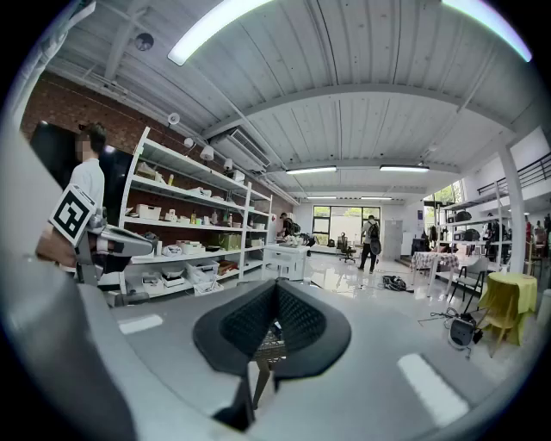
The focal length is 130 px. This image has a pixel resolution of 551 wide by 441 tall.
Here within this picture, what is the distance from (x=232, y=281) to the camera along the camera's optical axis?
2229 millimetres

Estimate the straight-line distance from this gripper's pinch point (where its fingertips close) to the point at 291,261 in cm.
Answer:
201.4

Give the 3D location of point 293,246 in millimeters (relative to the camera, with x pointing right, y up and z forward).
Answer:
(271, -528, 2213)

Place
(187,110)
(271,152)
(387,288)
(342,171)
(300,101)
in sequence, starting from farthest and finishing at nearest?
(342,171) > (271,152) > (387,288) > (187,110) > (300,101)

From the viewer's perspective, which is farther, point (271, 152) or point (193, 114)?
point (271, 152)

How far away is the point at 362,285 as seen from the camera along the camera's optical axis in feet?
7.41

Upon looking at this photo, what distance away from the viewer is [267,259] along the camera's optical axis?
81.76 inches

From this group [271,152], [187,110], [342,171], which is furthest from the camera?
[342,171]

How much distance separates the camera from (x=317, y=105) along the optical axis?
1520 mm

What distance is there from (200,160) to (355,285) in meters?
4.05

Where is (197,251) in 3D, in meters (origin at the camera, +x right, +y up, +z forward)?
(-1.140, -0.505, 1.641)

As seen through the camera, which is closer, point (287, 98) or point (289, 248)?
point (287, 98)

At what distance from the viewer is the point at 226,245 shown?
2173 millimetres

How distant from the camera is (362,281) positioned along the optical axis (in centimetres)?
250.7

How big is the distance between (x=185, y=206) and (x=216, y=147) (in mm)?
1288

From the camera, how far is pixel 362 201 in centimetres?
505.0

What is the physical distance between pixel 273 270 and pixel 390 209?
547.4 cm

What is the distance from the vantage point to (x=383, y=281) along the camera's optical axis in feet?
7.70

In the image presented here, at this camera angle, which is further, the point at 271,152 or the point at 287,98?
the point at 271,152

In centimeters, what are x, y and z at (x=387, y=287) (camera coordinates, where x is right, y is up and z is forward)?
(227.5, -146.2, 199.1)

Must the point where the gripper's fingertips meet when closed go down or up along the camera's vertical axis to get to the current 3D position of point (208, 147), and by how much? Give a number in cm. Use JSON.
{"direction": "up", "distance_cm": 111.1}

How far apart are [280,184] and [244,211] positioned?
290.7cm

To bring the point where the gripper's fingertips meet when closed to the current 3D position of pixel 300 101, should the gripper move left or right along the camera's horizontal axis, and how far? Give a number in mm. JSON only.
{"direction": "right", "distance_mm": 291}

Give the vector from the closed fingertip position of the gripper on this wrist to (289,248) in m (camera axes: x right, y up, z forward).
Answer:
(0.205, -0.471, 1.969)

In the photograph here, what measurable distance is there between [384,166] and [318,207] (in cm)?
377.0

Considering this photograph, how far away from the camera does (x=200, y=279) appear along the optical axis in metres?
1.55

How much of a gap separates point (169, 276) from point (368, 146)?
13.347 feet
